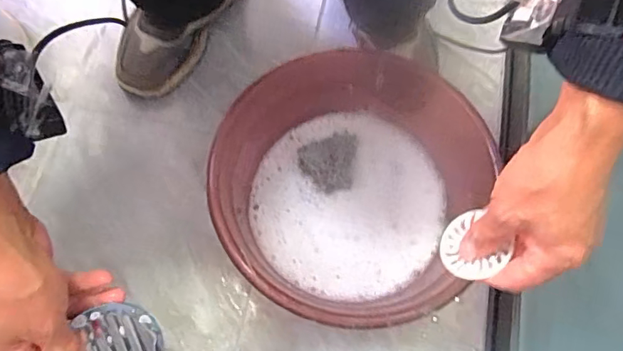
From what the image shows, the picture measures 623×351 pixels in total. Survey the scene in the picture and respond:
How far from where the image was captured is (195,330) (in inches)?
22.27

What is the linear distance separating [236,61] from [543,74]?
409mm

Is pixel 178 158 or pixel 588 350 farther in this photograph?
pixel 178 158

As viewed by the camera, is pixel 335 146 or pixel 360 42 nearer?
pixel 335 146

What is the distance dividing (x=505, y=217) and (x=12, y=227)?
338 mm

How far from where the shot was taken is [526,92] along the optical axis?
643mm

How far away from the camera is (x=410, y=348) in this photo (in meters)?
0.565

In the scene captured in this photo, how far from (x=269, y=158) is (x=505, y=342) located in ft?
1.162

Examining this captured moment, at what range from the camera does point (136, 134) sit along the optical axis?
0.658m

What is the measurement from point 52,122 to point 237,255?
0.211 meters

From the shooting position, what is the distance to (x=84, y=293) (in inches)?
16.01

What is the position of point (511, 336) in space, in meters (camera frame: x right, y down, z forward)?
(0.217, 0.175, 0.522)

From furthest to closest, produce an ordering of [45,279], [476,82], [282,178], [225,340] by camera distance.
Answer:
1. [476,82]
2. [282,178]
3. [225,340]
4. [45,279]

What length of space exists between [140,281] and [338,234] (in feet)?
0.815

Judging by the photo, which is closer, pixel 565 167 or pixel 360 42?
pixel 565 167

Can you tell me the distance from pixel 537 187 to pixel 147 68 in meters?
0.513

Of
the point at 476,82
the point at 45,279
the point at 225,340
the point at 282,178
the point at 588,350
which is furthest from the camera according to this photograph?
the point at 476,82

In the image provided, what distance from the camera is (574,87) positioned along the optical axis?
11.68 inches

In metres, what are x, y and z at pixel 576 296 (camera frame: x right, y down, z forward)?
(0.267, 0.121, 0.483)

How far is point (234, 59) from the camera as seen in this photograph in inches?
26.98

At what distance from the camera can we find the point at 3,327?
33.6 cm

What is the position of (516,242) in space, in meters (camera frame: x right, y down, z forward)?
(0.157, 0.052, 0.369)

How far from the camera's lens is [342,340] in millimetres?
561
